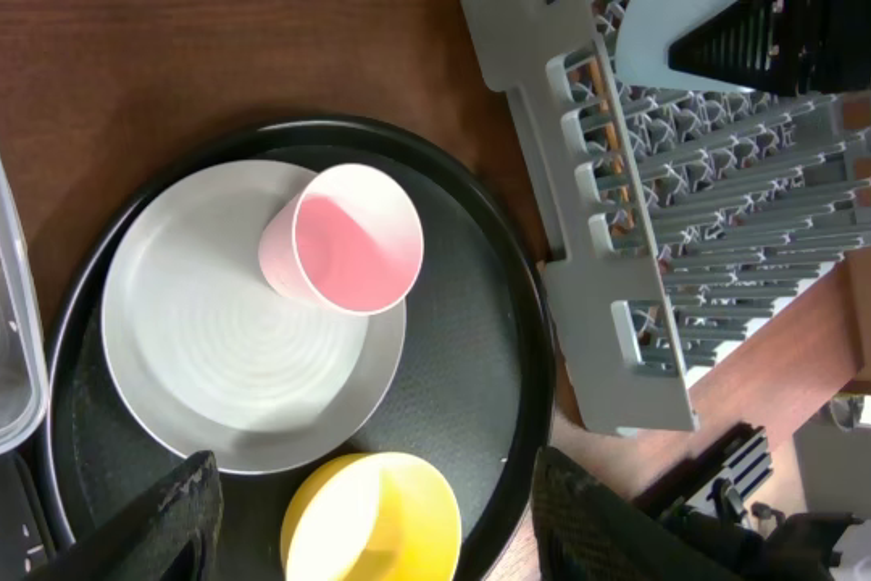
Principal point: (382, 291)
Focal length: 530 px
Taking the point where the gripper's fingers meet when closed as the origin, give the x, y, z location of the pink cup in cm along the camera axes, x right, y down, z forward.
(-2.4, -6.5, 23.3)
